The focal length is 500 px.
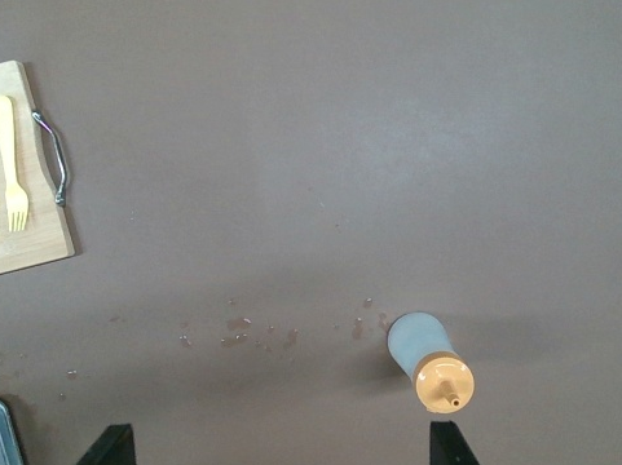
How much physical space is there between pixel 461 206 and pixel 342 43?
23.7cm

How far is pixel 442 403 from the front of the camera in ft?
1.460

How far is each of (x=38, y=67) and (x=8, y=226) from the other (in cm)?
19.4

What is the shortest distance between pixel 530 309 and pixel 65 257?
57.2 centimetres

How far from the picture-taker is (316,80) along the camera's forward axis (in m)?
0.593

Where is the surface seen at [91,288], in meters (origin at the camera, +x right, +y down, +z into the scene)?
(-0.272, 0.070, 0.620)

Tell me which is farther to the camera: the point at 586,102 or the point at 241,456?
the point at 241,456

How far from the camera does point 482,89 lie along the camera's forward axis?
58.6 centimetres

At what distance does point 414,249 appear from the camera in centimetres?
60.0

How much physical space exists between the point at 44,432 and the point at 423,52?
0.665 metres

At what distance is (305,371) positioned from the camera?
614mm

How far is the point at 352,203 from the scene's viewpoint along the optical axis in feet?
1.969

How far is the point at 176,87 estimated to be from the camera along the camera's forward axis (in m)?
0.600

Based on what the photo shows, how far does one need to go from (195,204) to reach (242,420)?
0.902ft

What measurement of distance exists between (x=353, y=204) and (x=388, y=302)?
0.415ft

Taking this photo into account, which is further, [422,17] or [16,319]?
[16,319]

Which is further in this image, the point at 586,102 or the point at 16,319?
the point at 16,319

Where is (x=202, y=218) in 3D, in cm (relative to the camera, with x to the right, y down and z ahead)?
(-13.1, -1.6, 60.9)

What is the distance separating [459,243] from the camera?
1.961 ft

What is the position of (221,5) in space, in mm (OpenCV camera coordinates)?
(-104, -265, 593)

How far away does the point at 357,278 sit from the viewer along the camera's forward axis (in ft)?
1.985
